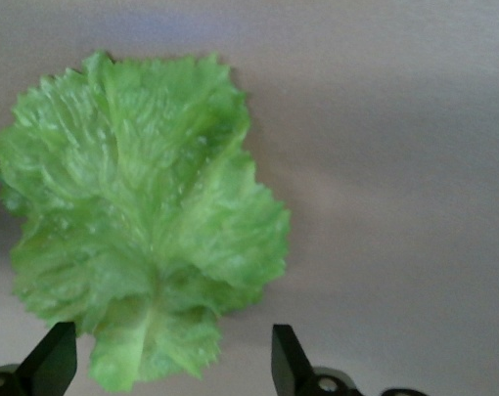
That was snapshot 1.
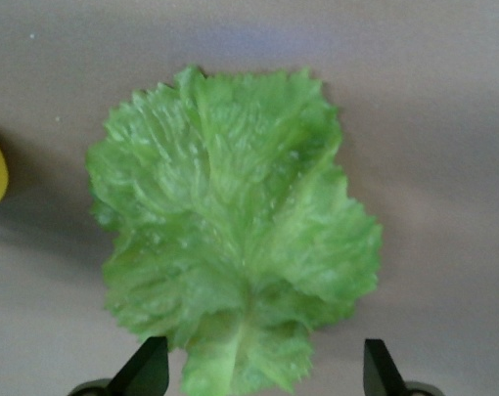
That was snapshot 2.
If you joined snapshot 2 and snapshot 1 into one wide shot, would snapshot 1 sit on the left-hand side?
no

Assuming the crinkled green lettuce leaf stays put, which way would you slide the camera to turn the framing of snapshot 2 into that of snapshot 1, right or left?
right

